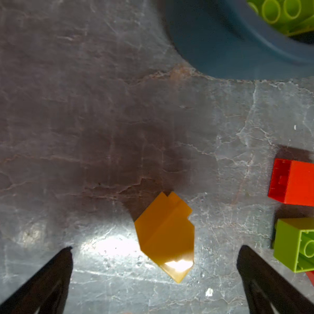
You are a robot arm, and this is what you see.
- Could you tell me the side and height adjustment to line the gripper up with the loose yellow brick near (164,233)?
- right: 6 millimetres, then up: 8 millimetres
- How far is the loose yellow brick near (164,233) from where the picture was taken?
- about 97 millimetres
